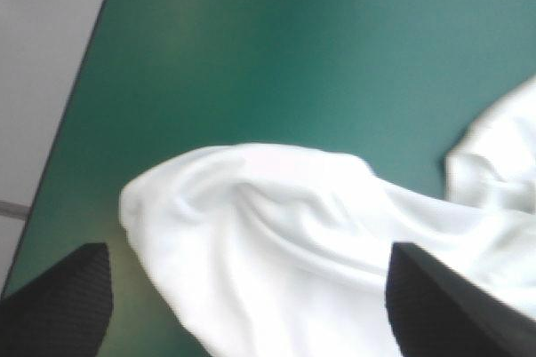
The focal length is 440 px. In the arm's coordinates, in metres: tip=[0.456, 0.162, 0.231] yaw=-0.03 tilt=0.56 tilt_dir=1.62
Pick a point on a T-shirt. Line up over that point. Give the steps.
T-shirt: at (268, 251)
Where the gripper would land: (265, 256)
Gap right in the picture ≈ 0.003 m
Gap up in the picture ≈ 0.003 m
Picture right, in the arm's axes = (cos(yaw), sin(yaw)) = (cos(-0.03), sin(-0.03)) = (1.000, -0.030)
Picture up, in the arm's axes = (-sin(yaw), cos(yaw)) = (0.030, 1.000)
Move = gap right · picture right + gap up · picture up = 0.003 · (1.000, -0.030) + 0.003 · (0.030, 1.000) = (0.003, 0.003) m
New position = tip + move = (0.456, 0.162) + (0.003, 0.003) = (0.459, 0.165) m
Length of the move = √(0.003² + 0.003²) = 0.004 m
Lined up before moving (within 0.02 m)? 0.004 < 0.02, so yes
